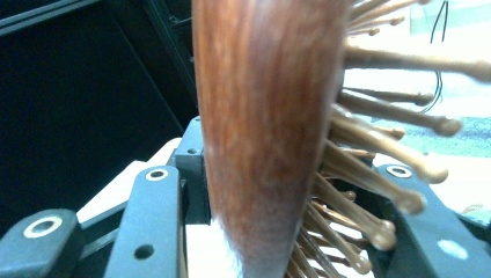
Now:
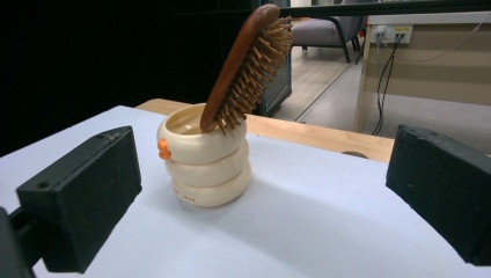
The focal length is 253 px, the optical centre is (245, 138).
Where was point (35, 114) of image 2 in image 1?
[64, 167]
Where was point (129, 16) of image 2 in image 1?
[130, 39]
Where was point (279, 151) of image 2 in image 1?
hidden
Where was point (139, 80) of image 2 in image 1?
[157, 103]
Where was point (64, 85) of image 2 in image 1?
[83, 130]
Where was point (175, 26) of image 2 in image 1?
[179, 35]
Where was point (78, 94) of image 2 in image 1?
[99, 135]
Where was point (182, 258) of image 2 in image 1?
out of view
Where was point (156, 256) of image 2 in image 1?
out of view
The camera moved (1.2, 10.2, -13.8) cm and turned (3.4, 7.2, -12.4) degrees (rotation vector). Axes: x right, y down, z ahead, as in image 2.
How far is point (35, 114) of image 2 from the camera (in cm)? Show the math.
Same point in image 1: (64, 167)
Lens distortion: small
Corrected for the turn = (64, 167) rotated by (-3.4, -7.2, 12.4) degrees = (6, 138)
Disparity in x = 6 - 35 = -29 px
Pixels from centre = 6 - 245 = -239 px
Depth = (focal length × move right - pixels from centre × move ahead) / disparity = (253 × 1.2 - (-239) × (-13.8)) / (-29) = (303.6 - 3298.2) / (-29) = -2994.6 / (-29) = 103.3 cm
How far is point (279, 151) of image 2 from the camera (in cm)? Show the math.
Same point in image 1: hidden, so can't triangulate
Depth by eye ≈ 38.8 cm
